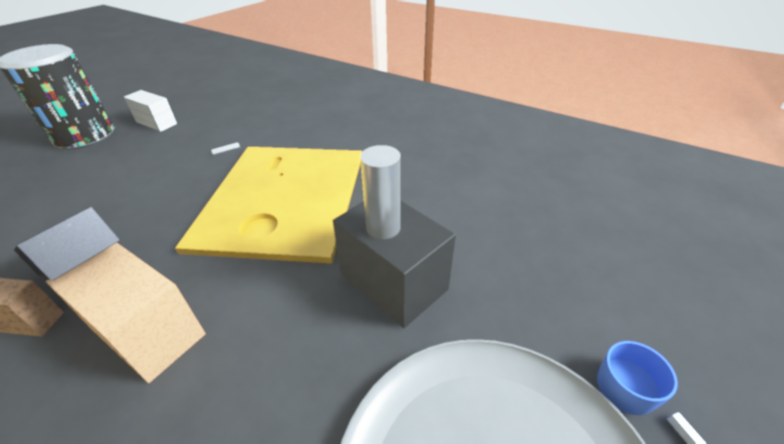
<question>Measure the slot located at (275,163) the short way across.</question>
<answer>1.1 centimeters</answer>
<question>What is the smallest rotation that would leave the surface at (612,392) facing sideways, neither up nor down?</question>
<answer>5°</answer>
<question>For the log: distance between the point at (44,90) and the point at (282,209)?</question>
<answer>33.3 centimeters</answer>
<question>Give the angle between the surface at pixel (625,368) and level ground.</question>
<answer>0°</answer>
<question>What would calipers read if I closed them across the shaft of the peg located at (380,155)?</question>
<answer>2.5 centimeters</answer>
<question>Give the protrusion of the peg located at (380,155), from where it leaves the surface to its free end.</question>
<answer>6.2 centimeters</answer>
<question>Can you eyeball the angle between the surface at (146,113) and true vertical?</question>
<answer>0°</answer>
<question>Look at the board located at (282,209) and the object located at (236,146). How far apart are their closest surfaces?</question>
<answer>1.7 centimeters</answer>
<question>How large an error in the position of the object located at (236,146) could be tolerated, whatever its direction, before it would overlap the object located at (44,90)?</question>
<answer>16.3 centimeters</answer>
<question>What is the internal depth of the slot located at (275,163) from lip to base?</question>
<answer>0.5 centimeters</answer>
